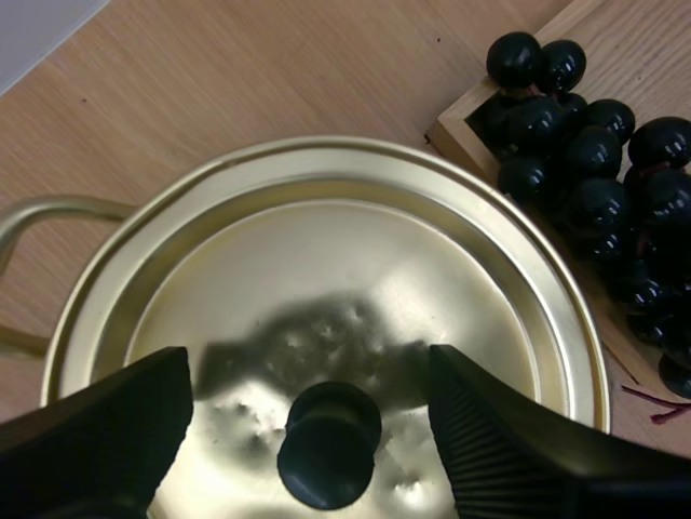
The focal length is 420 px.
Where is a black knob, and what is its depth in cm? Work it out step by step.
Pixel: (326, 443)
Edge pixels: (285, 433), (374, 457)
Size in the image = √((374 - 285)² + (457 - 433)²) = 92 px
Real size ≈ 2.3 cm
Depth = focal length × real size / size in the image = 420 × 2.3 / 92 = 10.5 cm
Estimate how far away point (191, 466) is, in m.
0.13
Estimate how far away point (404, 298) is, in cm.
12.9
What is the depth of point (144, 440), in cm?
9.2
